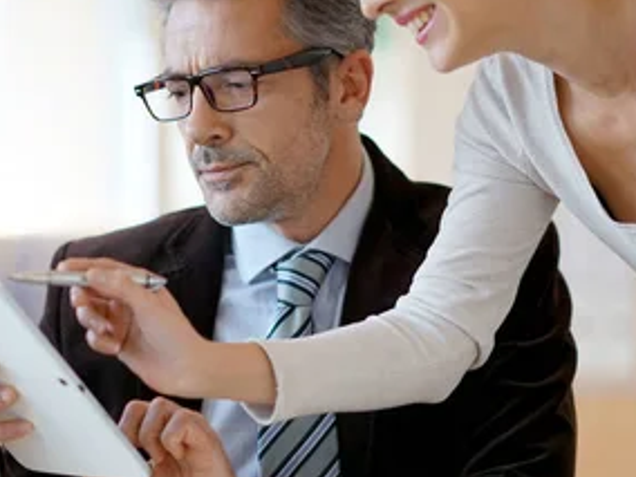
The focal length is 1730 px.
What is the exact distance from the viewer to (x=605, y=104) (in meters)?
1.66

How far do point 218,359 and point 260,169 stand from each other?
0.49 metres

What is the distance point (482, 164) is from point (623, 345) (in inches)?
142

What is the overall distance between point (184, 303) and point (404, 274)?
265 millimetres

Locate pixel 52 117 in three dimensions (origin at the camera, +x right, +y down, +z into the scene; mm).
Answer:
(-858, -391, 5622)

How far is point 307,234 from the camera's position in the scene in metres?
2.11

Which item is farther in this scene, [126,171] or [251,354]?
[126,171]

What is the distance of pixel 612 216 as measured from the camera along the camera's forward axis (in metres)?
1.70

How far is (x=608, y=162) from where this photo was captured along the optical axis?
5.49 ft

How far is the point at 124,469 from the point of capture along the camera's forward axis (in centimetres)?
139

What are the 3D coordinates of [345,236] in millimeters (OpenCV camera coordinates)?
(34, -3, 2084)

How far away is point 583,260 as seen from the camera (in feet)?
17.1

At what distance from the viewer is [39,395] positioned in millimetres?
1374

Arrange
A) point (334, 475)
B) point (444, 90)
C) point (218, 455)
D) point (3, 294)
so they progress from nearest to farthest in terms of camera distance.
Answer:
point (3, 294) → point (218, 455) → point (334, 475) → point (444, 90)

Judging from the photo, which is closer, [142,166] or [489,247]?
[489,247]

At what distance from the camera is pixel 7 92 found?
18.6 ft

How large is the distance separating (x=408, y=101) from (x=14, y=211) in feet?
4.40

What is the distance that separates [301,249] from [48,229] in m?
3.69

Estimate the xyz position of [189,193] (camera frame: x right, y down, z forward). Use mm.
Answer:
(-417, -145, 5626)

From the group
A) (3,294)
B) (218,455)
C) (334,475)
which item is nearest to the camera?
(3,294)

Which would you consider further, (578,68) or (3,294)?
(578,68)

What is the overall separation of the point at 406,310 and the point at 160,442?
0.30 m

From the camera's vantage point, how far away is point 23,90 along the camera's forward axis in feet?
18.5
